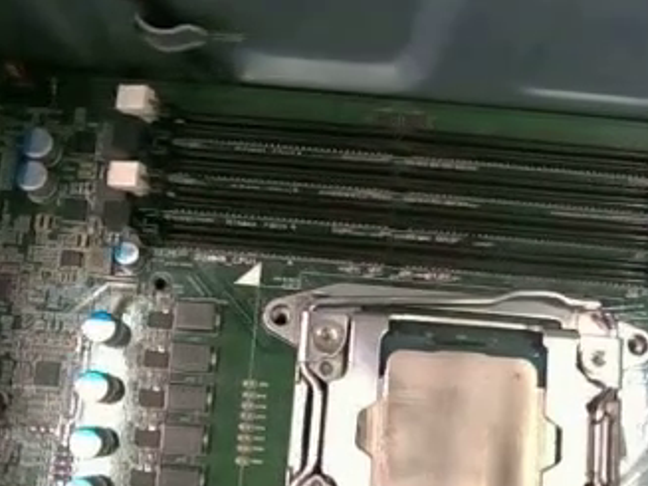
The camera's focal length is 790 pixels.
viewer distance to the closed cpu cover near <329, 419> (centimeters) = 19
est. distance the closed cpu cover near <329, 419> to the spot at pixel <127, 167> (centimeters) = 8
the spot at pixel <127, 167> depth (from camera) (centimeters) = 19
